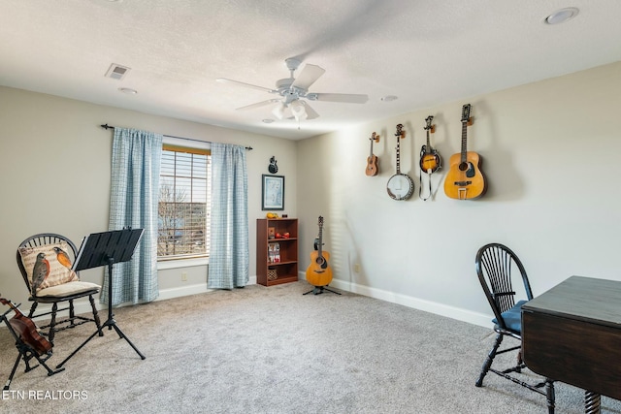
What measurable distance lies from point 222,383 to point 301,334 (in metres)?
0.97

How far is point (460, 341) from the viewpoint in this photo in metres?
2.84

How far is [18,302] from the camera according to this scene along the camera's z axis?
326 cm

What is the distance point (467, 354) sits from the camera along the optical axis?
259 cm

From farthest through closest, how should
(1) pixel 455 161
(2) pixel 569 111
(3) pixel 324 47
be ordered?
(1) pixel 455 161 → (2) pixel 569 111 → (3) pixel 324 47

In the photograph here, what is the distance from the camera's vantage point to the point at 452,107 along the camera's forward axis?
3.53m

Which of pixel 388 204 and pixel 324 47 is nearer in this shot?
pixel 324 47

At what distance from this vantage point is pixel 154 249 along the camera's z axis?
4004 millimetres

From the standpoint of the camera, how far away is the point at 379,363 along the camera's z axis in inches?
95.7

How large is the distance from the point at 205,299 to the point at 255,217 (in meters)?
1.47

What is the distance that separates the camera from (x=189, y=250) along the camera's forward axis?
452 cm

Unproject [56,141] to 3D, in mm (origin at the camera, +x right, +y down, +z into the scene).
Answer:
(-2762, -718, 3480)

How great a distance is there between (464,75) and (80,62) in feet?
10.8

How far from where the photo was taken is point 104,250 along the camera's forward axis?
248 centimetres

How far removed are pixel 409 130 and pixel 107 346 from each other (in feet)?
12.5

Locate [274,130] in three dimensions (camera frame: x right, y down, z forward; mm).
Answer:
(-555, -1169, 4875)

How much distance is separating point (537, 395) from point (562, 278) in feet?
4.07

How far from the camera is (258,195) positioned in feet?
16.8

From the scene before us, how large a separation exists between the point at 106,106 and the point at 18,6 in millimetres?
2000

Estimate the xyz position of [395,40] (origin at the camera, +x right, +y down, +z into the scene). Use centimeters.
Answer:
(60, -117, 225)

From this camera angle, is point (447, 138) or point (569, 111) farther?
point (447, 138)

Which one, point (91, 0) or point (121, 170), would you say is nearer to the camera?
point (91, 0)

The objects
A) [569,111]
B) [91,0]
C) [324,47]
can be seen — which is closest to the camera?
[91,0]
